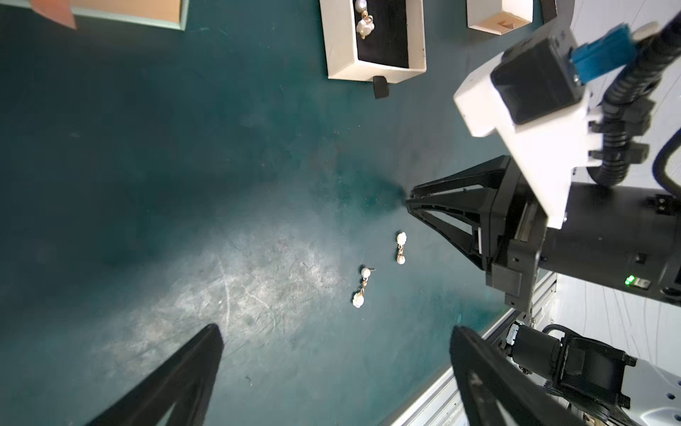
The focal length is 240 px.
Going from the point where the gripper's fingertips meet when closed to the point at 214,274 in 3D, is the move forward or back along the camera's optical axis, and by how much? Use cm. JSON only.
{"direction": "forward", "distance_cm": 4.5}

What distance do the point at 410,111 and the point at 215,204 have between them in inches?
7.32

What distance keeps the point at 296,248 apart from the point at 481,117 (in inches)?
5.24

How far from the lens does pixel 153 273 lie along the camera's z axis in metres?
0.123

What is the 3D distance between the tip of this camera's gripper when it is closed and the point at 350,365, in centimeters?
14.1

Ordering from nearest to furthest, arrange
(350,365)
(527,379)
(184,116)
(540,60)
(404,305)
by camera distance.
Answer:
(527,379), (540,60), (184,116), (350,365), (404,305)

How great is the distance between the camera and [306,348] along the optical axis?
0.598 feet

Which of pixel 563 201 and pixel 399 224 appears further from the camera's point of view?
pixel 399 224

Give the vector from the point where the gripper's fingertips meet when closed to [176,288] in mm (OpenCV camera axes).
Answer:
(-88, -10, 34)

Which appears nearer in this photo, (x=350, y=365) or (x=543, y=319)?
(x=350, y=365)

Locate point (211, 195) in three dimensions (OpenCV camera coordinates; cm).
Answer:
(-7.2, -0.6, 13.5)

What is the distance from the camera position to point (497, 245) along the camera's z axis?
16.0 cm

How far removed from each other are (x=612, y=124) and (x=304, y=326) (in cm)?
20.7

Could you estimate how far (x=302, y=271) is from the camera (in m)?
0.174

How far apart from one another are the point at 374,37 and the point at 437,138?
124 mm

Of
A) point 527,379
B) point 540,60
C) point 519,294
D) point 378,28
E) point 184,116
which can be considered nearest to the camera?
point 527,379

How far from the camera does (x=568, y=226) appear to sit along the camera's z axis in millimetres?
147

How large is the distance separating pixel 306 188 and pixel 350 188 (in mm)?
41

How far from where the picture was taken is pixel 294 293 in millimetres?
172

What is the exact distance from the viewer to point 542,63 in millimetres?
94

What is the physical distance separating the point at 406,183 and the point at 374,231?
58 mm

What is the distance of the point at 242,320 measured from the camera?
152 mm

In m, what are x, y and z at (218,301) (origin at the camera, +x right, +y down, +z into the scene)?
(-0.072, 0.052, 0.143)

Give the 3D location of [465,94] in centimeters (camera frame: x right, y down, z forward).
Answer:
(6.3, -5.3, 11.9)

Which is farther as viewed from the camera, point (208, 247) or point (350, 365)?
point (350, 365)

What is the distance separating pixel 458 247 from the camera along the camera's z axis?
20.1 centimetres

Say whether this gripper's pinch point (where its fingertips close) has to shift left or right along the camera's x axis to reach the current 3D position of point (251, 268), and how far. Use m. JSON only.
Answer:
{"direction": "left", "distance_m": 0.056}
